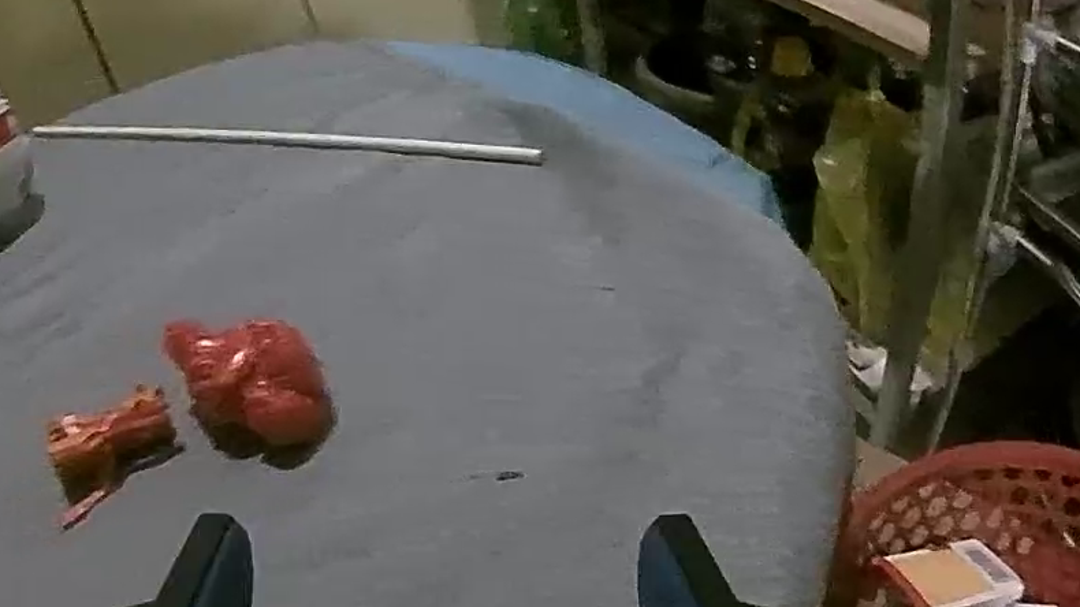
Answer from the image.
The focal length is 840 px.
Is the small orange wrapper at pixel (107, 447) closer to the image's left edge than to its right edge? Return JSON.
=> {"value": "yes"}
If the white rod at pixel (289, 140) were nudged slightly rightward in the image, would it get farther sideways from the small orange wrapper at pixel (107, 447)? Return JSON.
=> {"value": "yes"}
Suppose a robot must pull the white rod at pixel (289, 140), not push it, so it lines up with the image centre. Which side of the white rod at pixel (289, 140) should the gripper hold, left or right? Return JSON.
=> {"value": "right"}
